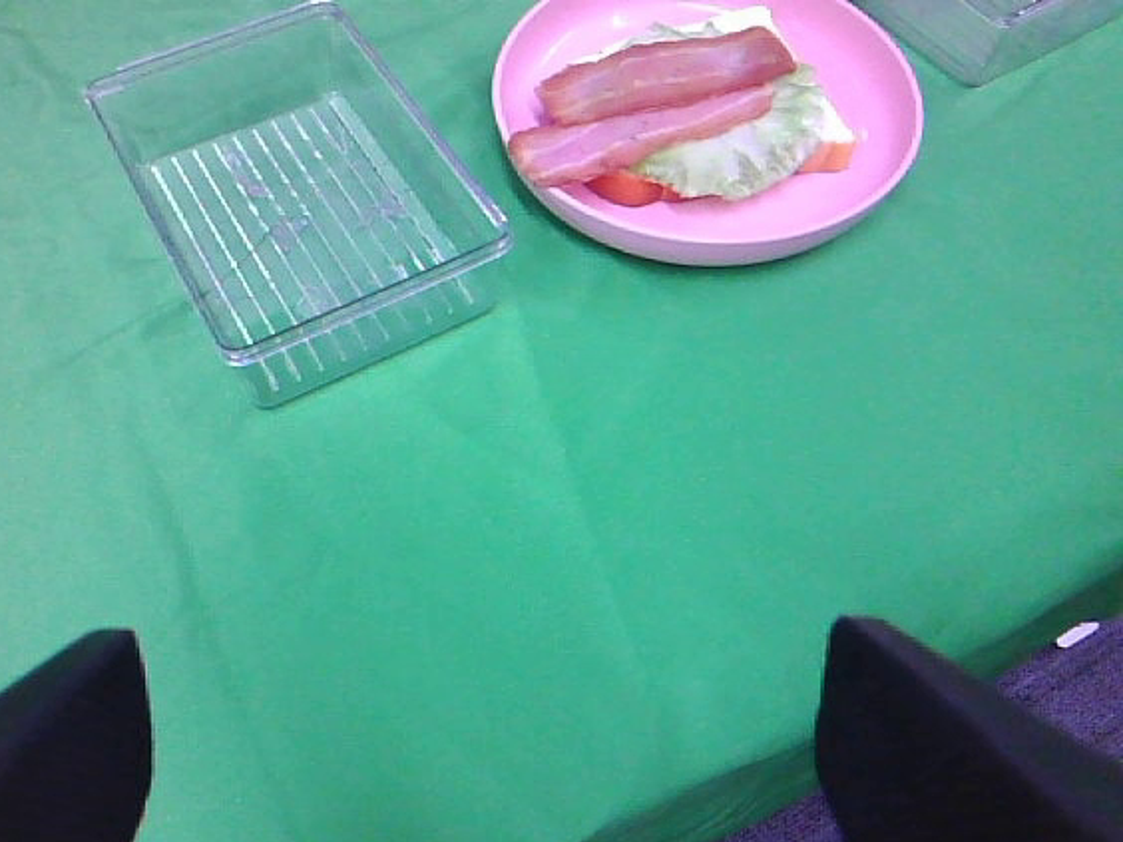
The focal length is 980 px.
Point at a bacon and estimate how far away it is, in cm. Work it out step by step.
Location: (670, 70)
Edges: (539, 96), (788, 51)
Span in the image = sqrt((788 - 539)**2 + (96 - 51)**2) = 253 px
Real span ~ 12.6 cm
Distance = focal length * real span / span in the image = 980 * 12.6 / 253 = 48.8 cm
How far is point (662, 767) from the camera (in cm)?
34.7
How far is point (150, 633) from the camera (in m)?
0.37
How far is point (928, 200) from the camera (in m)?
0.49
